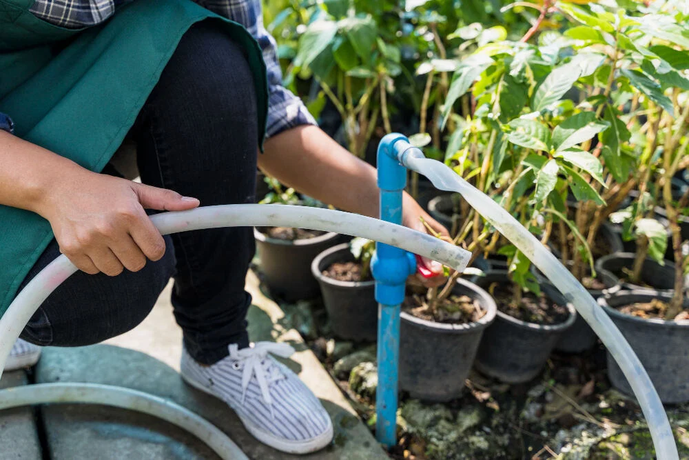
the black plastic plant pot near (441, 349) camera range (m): 1.56
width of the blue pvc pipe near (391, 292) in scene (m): 0.04
